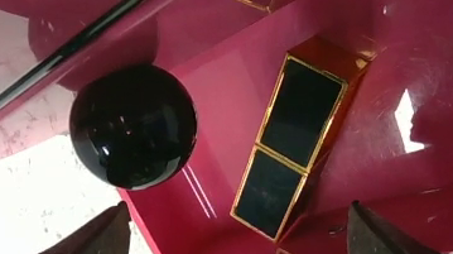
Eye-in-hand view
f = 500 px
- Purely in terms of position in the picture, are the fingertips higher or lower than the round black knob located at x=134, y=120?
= lower
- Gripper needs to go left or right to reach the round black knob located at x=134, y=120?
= left
